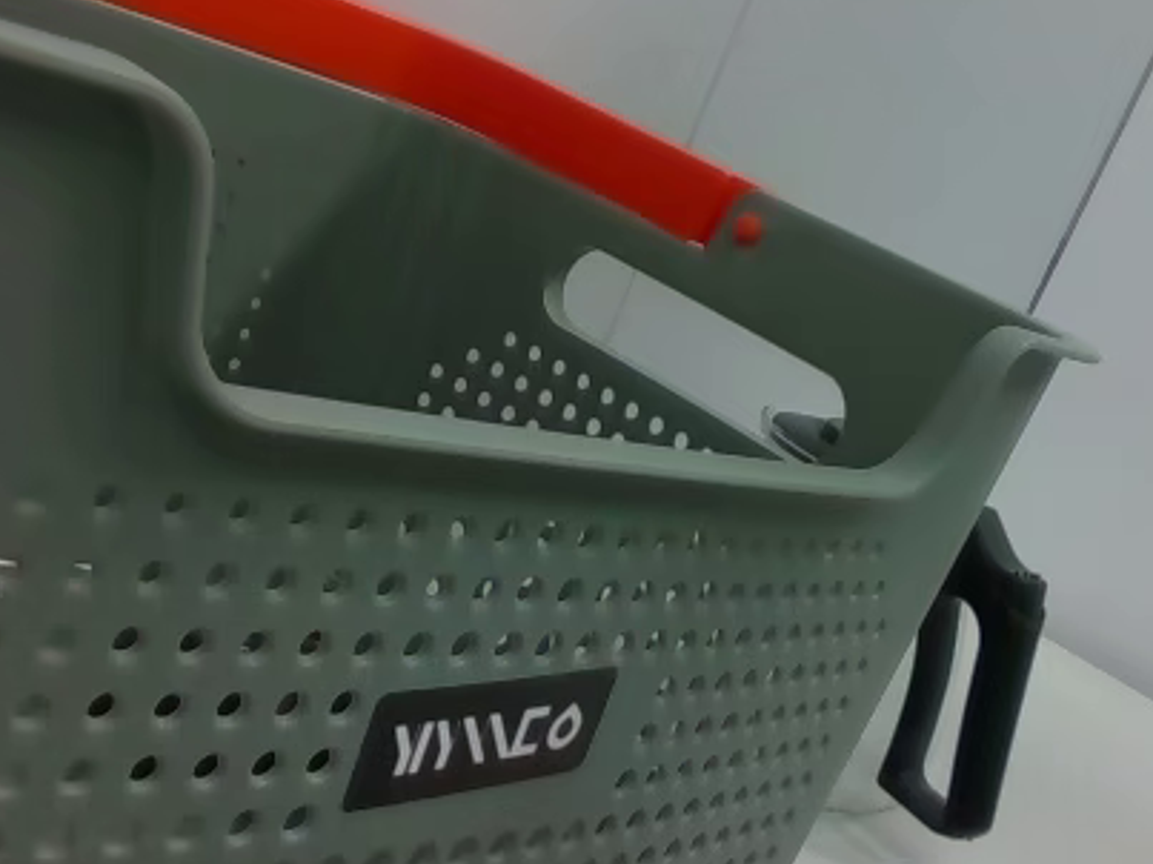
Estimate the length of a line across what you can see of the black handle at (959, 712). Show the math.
Real size ≈ 10.0 cm
Endpoints: (928, 825), (1008, 538)
Size in pixels = √((1008 − 928)² + (825 − 538)²) = 298 px
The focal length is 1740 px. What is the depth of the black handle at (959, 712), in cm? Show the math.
Depth = focal length × real size / size in pixels = 1740 × 10.0 / 298 = 58.4 cm
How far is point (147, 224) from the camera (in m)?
0.199
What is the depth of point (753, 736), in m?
0.371
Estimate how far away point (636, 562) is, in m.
0.303
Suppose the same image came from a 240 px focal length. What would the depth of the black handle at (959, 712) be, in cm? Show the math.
Depth = focal length × real size / size in pixels = 240 × 10.0 / 298 = 8.1 cm
